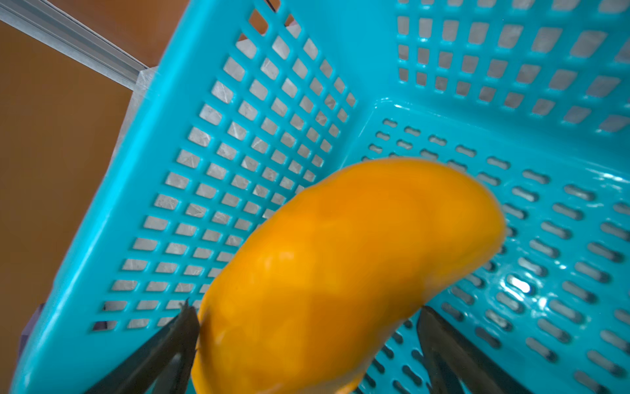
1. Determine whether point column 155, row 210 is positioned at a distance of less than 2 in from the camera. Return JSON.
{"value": false}
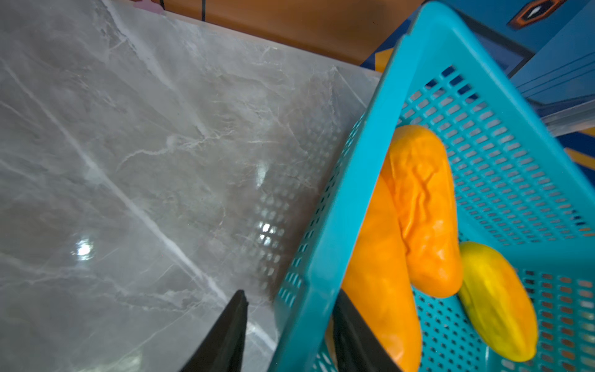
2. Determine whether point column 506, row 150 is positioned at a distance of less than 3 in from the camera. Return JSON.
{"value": false}
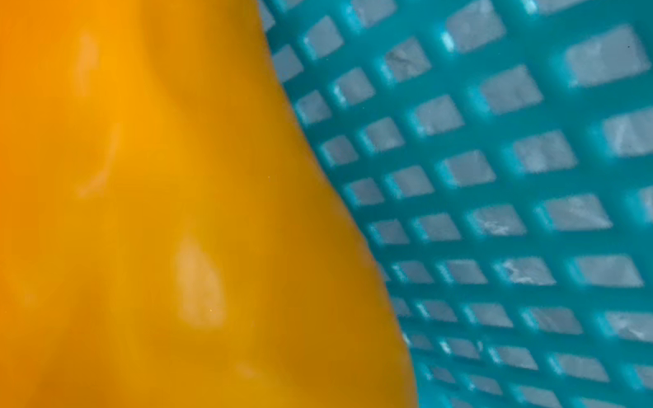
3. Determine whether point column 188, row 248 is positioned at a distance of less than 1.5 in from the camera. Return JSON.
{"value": false}
